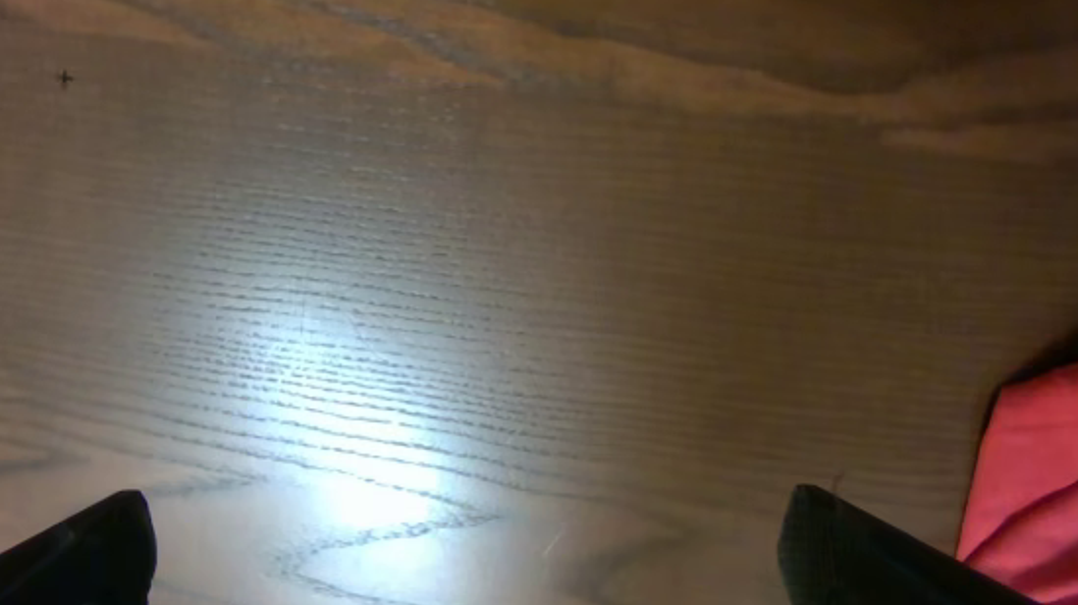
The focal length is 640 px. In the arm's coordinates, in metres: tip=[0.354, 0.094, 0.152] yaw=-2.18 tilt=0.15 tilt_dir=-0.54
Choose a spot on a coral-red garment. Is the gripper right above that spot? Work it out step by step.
Coral-red garment: pixel (1027, 527)
Going straight down, the gripper lands at: (468, 281)
Gap right in the picture ≈ 0.241 m
Gap up in the picture ≈ -0.105 m
Picture right, in the arm's axes = (cos(yaw), sin(yaw)) = (cos(-2.18), sin(-2.18)) = (-0.572, -0.820)
Picture up, in the arm's axes = (-sin(yaw), cos(yaw)) = (0.820, -0.572)
Move = gap right × picture right + gap up × picture up = 0.241 × (-0.572, -0.820) + (-0.105) × (0.820, -0.572) = (-0.224, -0.138) m
Goal = tip + move = (0.354, 0.094) + (-0.224, -0.138) = (0.130, -0.044) m
Distance to move = √((-0.224)² + (-0.138)²) = 0.263 m
Lined up (within 0.02 m)? 0.263 ≥ 0.02, so no
